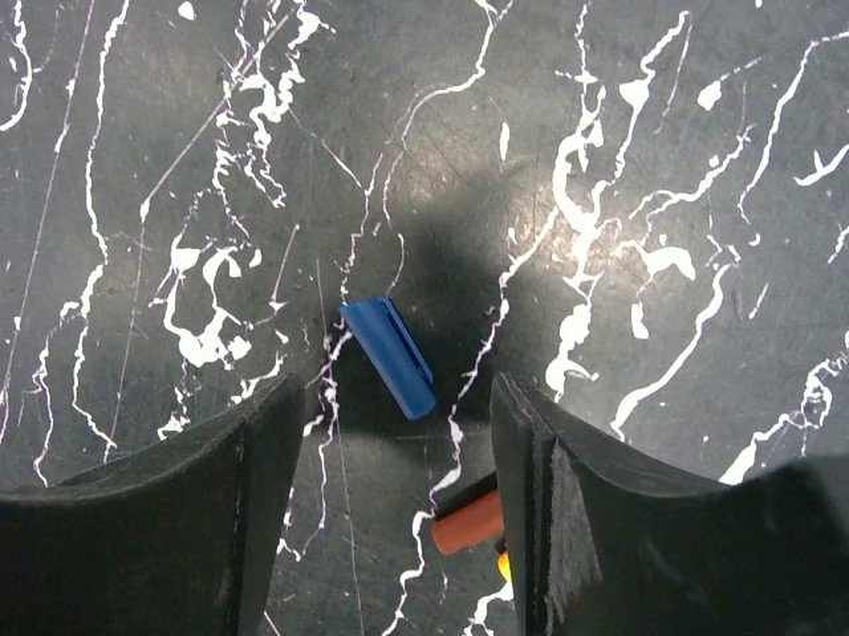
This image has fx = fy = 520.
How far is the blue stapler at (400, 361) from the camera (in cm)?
16.1
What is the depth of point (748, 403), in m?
0.164
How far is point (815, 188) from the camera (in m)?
0.150
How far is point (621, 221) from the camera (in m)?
0.156
